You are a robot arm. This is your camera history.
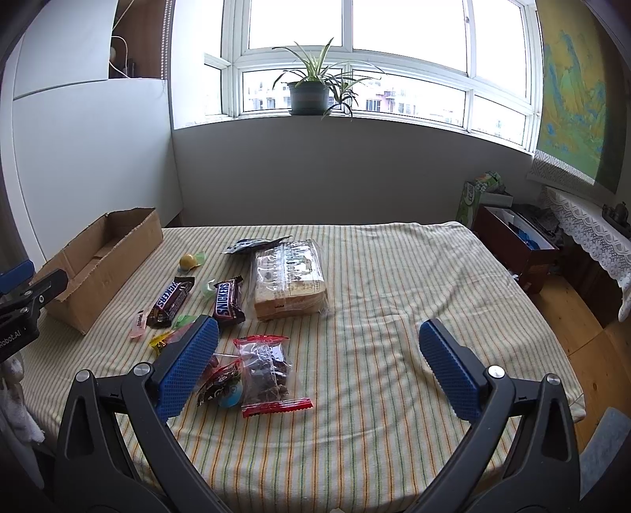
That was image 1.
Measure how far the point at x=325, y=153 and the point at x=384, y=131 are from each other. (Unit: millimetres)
Close to 214 millimeters.
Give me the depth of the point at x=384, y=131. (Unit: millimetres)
It's 720 millimeters away.
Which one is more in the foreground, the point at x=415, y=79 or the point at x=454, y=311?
The point at x=454, y=311 is closest.
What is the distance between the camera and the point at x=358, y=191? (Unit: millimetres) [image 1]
Around 833 millimeters.
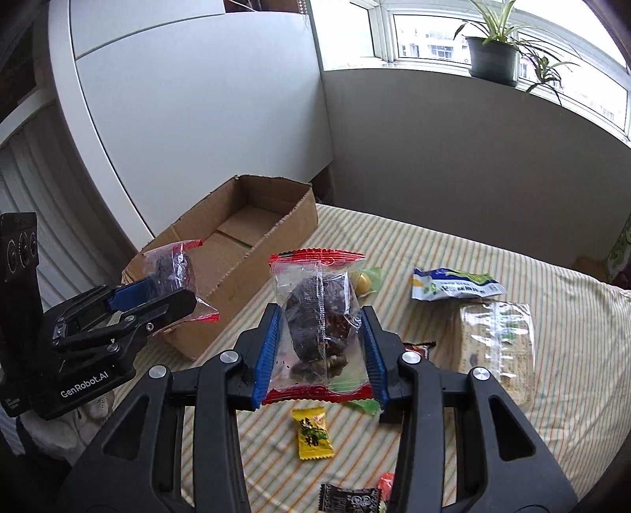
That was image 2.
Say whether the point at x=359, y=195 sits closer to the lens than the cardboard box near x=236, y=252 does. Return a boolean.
False
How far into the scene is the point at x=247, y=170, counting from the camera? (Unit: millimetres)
Around 501 millimeters.
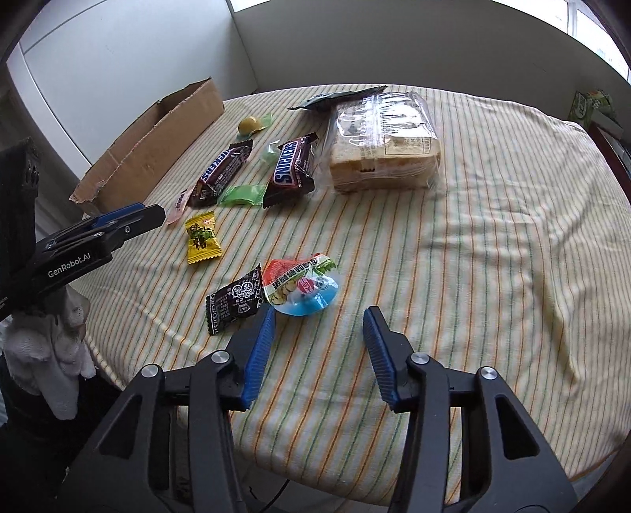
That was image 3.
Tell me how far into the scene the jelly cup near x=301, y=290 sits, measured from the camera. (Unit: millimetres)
116 millimeters.
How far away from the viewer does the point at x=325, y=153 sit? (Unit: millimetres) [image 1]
I'd estimate 762 millimeters.
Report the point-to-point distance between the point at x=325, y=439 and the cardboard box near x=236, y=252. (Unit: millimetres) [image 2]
Just about 266 millimeters.
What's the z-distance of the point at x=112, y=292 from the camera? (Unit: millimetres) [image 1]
It's about 256 millimeters away.
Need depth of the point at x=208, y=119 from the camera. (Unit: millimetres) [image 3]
I'd estimate 299 millimeters.
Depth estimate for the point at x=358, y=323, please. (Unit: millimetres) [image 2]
Roughly 102 millimeters.
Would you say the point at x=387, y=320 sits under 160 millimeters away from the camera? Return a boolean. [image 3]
True
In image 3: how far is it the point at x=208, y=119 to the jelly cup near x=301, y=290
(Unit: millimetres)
My estimate is 320 millimeters.
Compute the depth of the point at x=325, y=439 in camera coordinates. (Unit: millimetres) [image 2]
About 151 millimeters.
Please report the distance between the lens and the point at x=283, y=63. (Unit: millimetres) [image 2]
Roughly 467 millimeters from the viewpoint.
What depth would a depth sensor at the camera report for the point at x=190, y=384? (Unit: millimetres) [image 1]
Looks like 72 millimeters.
